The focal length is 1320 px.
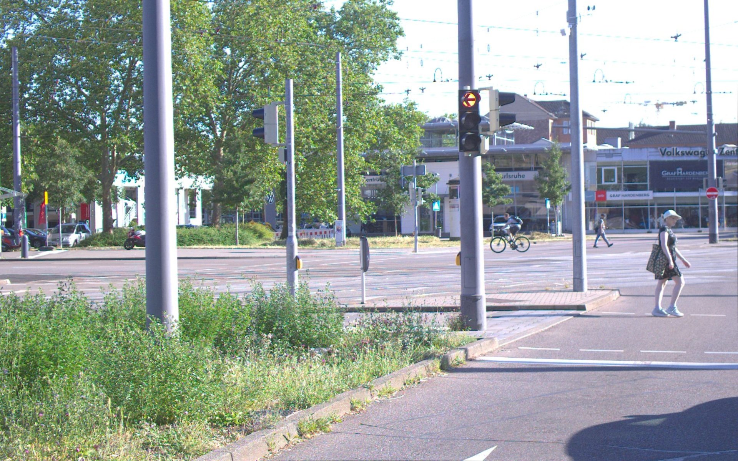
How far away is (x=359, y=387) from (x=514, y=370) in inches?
116

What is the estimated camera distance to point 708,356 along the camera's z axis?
14505mm

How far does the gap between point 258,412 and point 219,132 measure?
231 feet

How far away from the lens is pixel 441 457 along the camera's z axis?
8314mm

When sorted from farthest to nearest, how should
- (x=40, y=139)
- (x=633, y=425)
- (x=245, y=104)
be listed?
1. (x=245, y=104)
2. (x=40, y=139)
3. (x=633, y=425)

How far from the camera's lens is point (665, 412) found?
33.8 ft

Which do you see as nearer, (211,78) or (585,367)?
(585,367)

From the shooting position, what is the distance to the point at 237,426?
892 centimetres

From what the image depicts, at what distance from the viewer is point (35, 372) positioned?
10119 millimetres

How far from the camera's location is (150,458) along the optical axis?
771cm

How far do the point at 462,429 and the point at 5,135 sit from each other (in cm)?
6615

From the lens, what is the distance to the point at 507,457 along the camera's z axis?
8204 millimetres

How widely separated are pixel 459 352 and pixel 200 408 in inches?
201

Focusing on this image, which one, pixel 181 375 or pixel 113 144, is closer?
pixel 181 375

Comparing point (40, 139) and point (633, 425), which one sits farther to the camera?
point (40, 139)

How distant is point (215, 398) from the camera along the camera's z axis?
901 centimetres

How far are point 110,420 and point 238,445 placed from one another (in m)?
0.79

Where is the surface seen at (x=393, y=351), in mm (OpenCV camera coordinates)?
(228, 1074, 11325)

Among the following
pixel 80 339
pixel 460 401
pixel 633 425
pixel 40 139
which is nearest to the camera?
pixel 633 425

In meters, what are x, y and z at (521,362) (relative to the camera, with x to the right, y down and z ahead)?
(1.62, 1.42, 13.73)

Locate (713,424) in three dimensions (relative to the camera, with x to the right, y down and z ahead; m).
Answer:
(2.55, 1.46, 9.69)

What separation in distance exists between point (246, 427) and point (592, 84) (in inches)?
653

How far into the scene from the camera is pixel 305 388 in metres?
10.2
